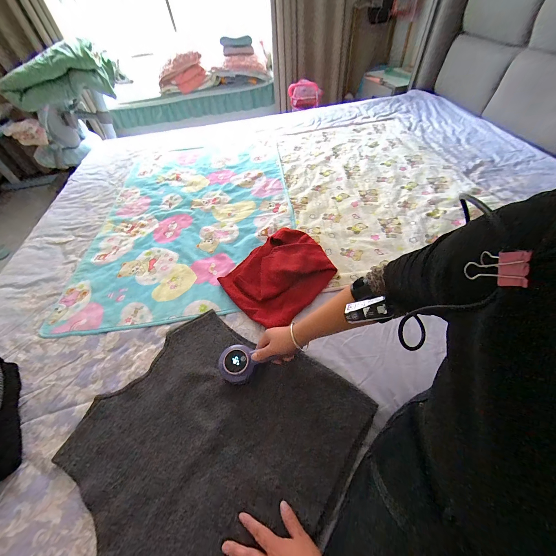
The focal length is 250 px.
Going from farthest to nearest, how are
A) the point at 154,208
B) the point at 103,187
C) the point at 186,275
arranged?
the point at 103,187 > the point at 154,208 > the point at 186,275

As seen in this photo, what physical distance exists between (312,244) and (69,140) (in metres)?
2.227

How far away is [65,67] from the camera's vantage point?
4.907ft

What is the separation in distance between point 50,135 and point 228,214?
5.786ft

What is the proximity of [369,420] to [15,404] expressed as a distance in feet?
2.543

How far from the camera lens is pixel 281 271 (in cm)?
69.8

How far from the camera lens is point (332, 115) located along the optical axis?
1568 millimetres

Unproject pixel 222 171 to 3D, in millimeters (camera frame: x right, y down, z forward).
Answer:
(-272, -523, 1218)

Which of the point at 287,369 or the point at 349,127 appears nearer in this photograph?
the point at 287,369

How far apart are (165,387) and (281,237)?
1.684 ft

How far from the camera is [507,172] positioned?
1034 mm

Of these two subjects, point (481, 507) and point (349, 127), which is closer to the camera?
point (481, 507)

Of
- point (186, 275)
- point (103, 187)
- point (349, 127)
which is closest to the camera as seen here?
point (186, 275)

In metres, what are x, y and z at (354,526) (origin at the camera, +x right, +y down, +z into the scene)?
(0.111, 0.364, 0.362)

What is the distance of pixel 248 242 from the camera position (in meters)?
0.855

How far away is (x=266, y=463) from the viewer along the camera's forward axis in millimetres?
450

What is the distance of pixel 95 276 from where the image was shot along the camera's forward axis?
808 mm

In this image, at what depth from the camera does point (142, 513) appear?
1.358ft

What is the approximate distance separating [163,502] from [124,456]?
0.120 m

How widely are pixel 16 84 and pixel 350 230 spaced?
7.312ft

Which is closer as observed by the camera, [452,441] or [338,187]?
[452,441]

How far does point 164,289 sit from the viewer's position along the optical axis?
74.9cm

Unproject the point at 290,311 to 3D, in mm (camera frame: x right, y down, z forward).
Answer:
(33, 88, 643)
